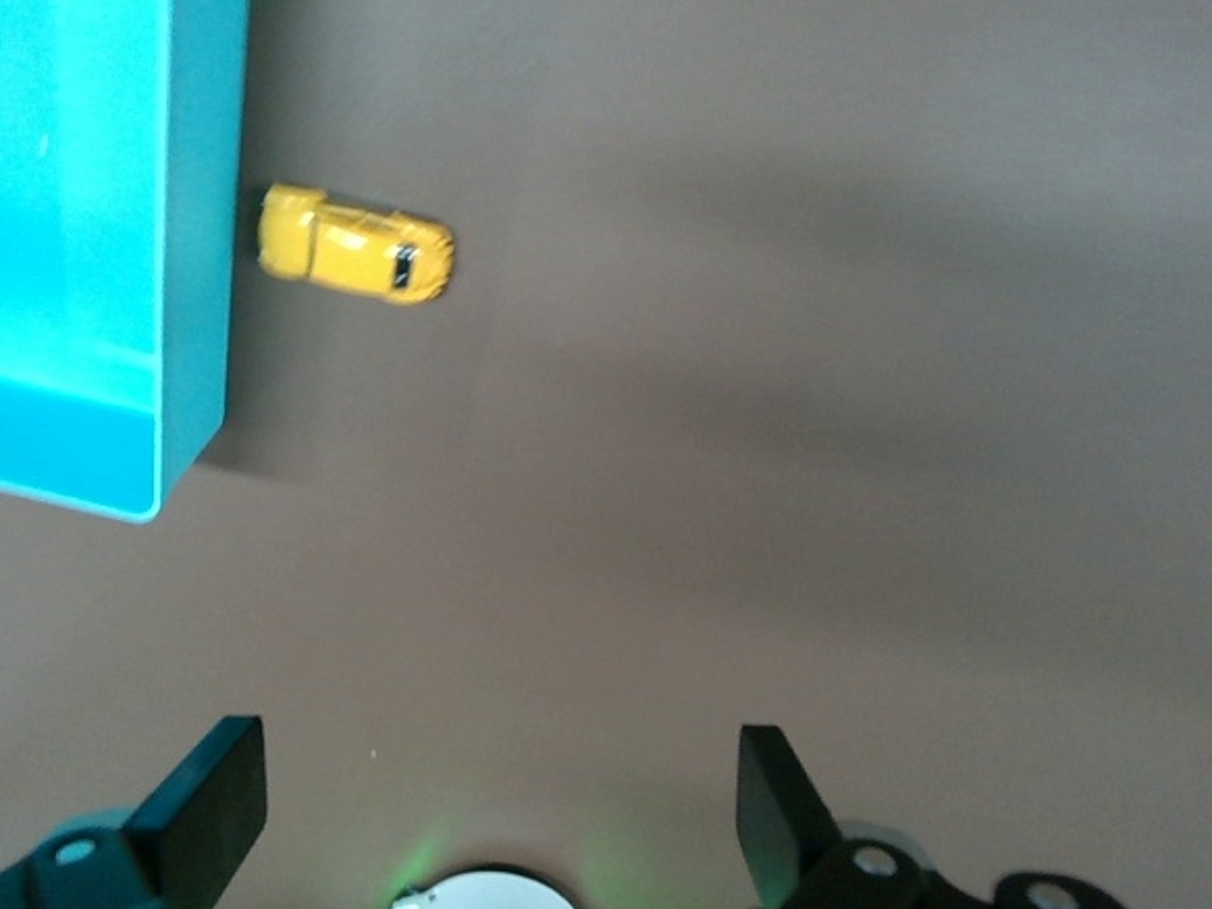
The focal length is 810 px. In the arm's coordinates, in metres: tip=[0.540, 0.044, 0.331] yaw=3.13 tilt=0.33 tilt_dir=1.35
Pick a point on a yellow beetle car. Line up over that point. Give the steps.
Yellow beetle car: pixel (391, 256)
Where the gripper would land: (573, 338)
Gap right in the picture ~ -0.097 m
Gap up in the picture ~ 0.054 m
Picture right, in the arm's axes = (cos(yaw), sin(yaw)) = (cos(3.13), sin(3.13)) = (-1.000, 0.012)
Picture up, in the arm's axes = (-sin(yaw), cos(yaw)) = (-0.012, -1.000)
Move = gap right * picture right + gap up * picture up = -0.097 * (-1.000, 0.012) + 0.054 * (-0.012, -1.000) = (0.096, -0.055) m
Target = tip + move = (0.540, 0.044) + (0.096, -0.055) = (0.636, -0.011) m
Distance to move = sqrt(0.096**2 + (-0.055)**2) = 0.111 m
Lined up before moving (within 0.02 m)? 0.111 >= 0.02, so no
